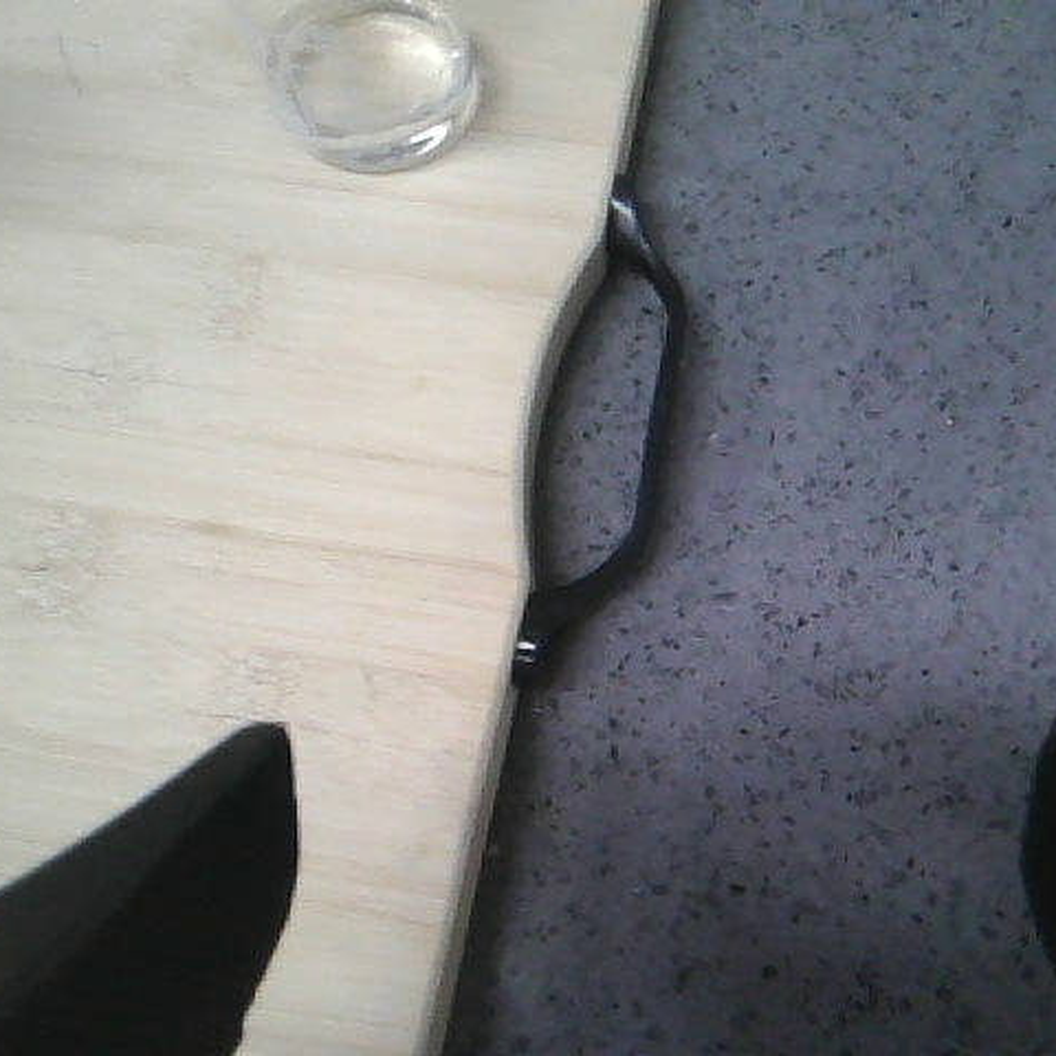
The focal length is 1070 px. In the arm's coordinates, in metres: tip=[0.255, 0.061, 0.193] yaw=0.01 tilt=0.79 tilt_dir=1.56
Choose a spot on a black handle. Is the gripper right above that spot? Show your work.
Black handle: pixel (557, 606)
Where the gripper would land: (679, 874)
Error right in the picture ≈ -0.022 m
Error up in the picture ≈ 0.045 m
Picture right, in the arm's axes = (cos(yaw), sin(yaw)) = (cos(0.01), sin(0.01)) = (1.000, 0.010)
Picture up, in the arm's axes = (-sin(yaw), cos(yaw)) = (-0.010, 1.000)
Move = error right × picture right + error up × picture up = -0.022 × (1.000, 0.010) + 0.045 × (-0.010, 1.000) = (-0.022, 0.045) m
New position = tip + move = (0.255, 0.061) + (-0.022, 0.045) = (0.233, 0.106) m
Distance to move = √((-0.022)² + 0.045²) = 0.050 m
Lined up (within 0.02 m)? 0.050 ≥ 0.02, so no
